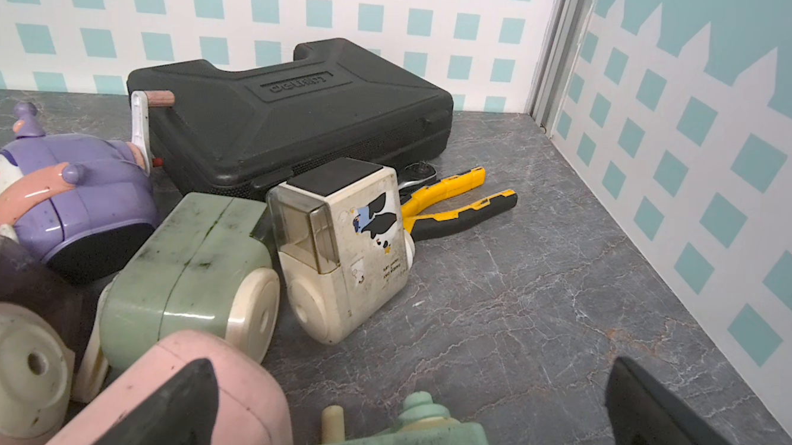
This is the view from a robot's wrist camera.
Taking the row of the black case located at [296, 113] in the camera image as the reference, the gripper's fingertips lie below it.
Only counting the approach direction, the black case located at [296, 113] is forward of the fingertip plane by 0.237 m.
